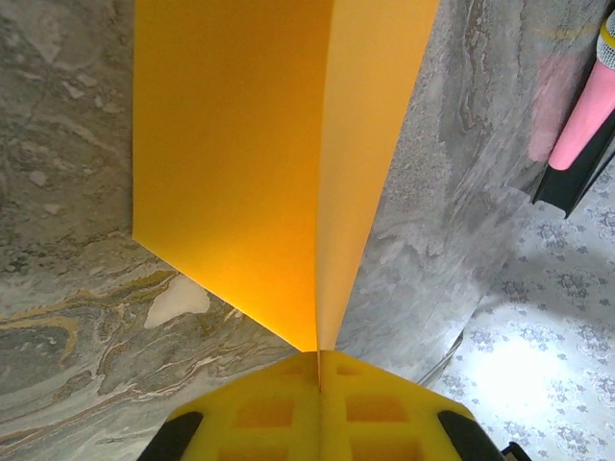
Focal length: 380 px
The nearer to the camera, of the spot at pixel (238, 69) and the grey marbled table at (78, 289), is the spot at pixel (238, 69).
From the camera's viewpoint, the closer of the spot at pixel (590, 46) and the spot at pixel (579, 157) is the spot at pixel (590, 46).
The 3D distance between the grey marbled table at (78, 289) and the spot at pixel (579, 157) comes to 0.460m.
